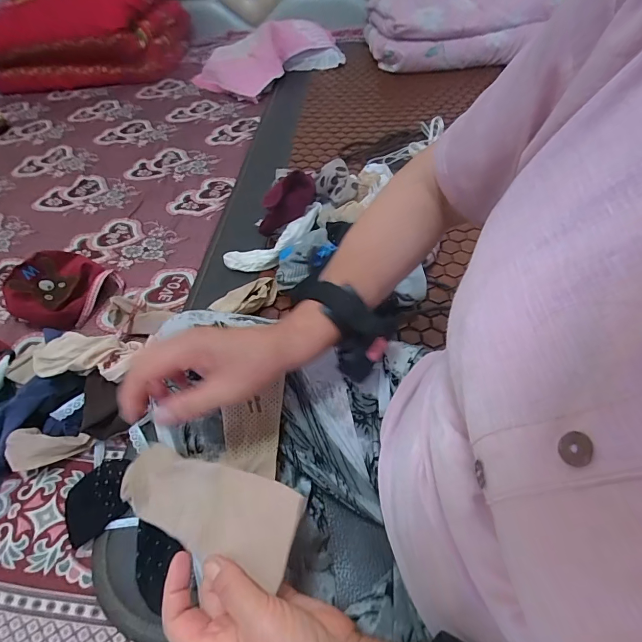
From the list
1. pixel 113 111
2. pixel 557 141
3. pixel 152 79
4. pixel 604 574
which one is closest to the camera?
pixel 604 574

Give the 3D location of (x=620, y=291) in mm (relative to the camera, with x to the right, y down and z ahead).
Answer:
(112, -11, 144)

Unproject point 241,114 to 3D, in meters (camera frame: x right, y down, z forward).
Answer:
(-0.239, -0.621, 1.134)

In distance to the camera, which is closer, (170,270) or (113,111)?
(170,270)

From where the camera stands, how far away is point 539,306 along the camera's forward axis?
170mm

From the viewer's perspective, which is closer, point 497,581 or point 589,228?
point 589,228

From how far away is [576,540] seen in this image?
0.438ft

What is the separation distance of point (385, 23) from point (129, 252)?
1.083 m

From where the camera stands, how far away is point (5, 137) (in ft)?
3.876

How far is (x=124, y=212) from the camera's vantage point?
85.2 cm

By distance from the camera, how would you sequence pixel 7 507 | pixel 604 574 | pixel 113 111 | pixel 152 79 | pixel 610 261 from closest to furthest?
pixel 604 574 → pixel 610 261 → pixel 7 507 → pixel 113 111 → pixel 152 79

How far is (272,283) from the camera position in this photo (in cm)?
61.8

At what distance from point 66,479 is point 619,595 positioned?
54.4 centimetres

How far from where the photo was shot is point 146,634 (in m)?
0.372

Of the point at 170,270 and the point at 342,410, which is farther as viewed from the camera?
the point at 170,270

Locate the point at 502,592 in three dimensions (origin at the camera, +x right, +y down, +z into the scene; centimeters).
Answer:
(9.4, 14.1, 20.1)

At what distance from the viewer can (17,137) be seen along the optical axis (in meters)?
1.168

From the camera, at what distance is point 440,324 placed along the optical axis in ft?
1.933

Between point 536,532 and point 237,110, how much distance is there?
4.233ft

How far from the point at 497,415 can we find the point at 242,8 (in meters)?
2.002

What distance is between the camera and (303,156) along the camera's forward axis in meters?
0.915

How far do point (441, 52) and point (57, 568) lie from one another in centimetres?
142.3

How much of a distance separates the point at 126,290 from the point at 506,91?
65.2cm
